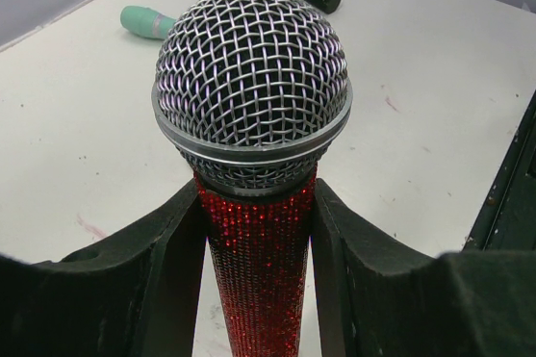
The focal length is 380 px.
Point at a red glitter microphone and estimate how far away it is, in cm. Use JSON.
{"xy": [251, 91], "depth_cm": 8.4}
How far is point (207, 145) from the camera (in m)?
0.09
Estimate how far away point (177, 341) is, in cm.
9.9
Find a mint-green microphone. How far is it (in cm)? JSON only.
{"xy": [144, 22], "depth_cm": 58.0}
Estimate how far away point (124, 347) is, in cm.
7.0
